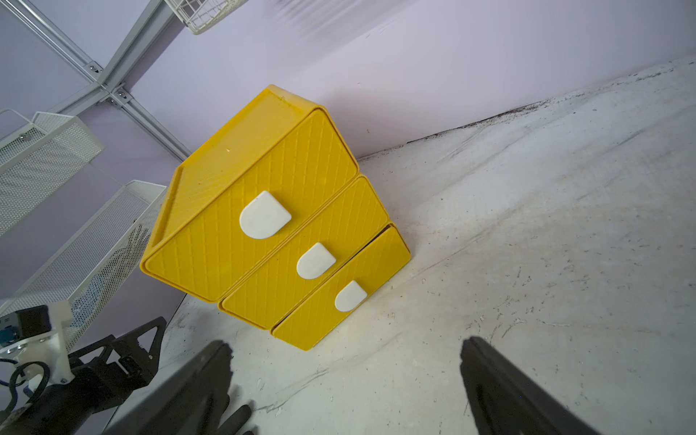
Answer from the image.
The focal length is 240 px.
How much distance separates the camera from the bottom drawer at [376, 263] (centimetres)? It's 29.7 centimetres away.
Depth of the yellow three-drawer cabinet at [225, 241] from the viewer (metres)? 0.208 metres.
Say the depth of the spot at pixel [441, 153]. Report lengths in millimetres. Estimated at 420 millimetres.
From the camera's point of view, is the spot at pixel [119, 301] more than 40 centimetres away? Yes.
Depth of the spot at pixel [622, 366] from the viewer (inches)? Approximately 7.3 inches.
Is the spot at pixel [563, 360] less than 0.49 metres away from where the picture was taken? Yes.
